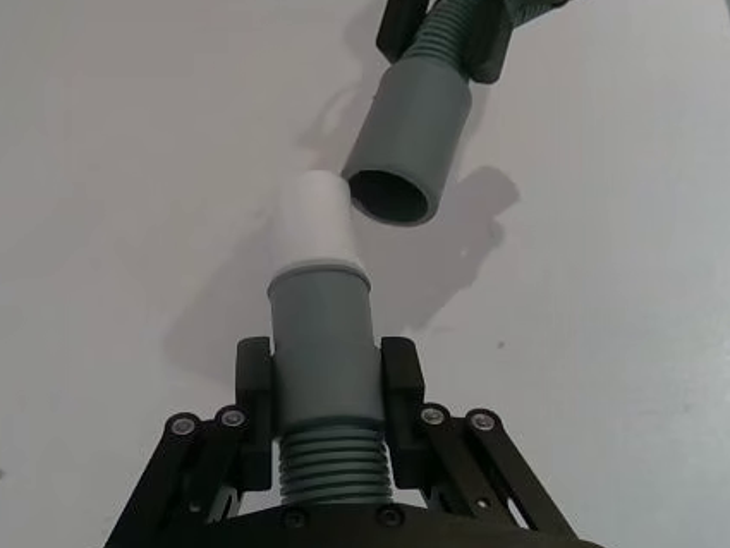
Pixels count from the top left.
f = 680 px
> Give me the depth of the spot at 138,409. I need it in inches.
11.7 inches
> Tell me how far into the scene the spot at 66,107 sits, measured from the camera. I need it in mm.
419 millimetres
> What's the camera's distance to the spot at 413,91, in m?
0.184 metres
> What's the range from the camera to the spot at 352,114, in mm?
354 millimetres
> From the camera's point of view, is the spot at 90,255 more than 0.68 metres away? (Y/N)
N
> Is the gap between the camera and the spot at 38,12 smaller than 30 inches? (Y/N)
Y
